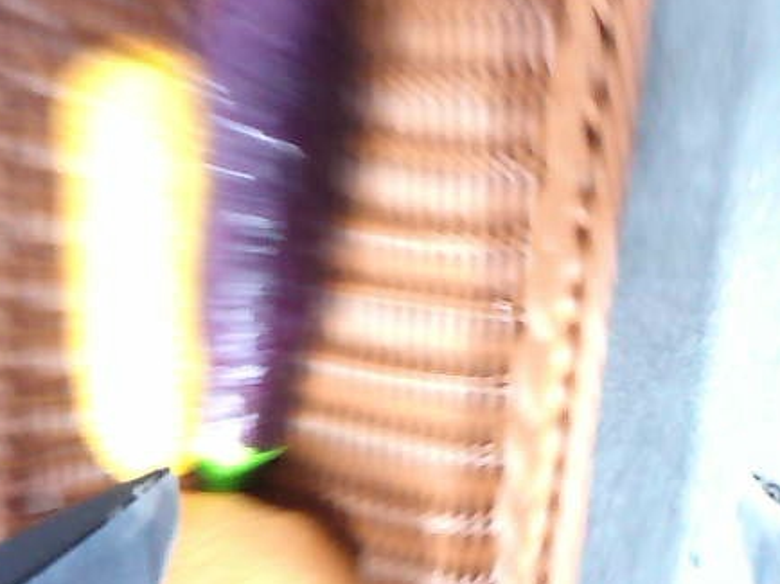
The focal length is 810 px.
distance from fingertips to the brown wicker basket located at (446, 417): 13.3 centimeters
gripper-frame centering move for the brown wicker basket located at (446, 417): left: 0.9 centimeters and down: 4.5 centimeters
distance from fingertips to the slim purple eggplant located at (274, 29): 14.1 centimeters
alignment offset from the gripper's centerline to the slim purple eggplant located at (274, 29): left: 5.0 centimeters and up: 7.0 centimeters
